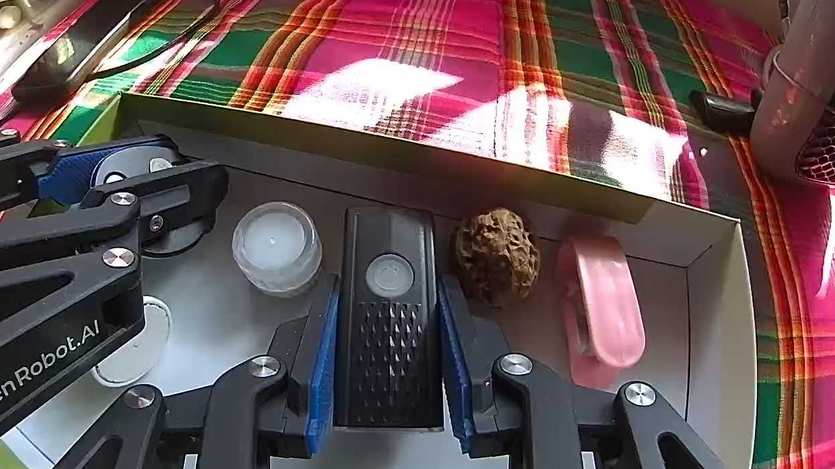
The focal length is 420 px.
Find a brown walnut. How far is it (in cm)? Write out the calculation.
Position in the image: (495, 254)
Opposite edges: (456, 272), (536, 245)
Size in pixels = √((536 - 456)² + (272 - 245)²) = 84 px
Physical size ≈ 2.4 cm
Distance from the camera = focal length × physical size / size in pixels = 420 × 2.4 / 84 = 12.0 cm
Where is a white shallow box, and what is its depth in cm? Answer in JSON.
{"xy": [717, 269], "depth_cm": 10.7}
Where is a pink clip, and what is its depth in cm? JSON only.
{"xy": [603, 310], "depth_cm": 10.0}
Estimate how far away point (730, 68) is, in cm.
21.9
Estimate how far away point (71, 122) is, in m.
0.190
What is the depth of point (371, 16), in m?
0.232
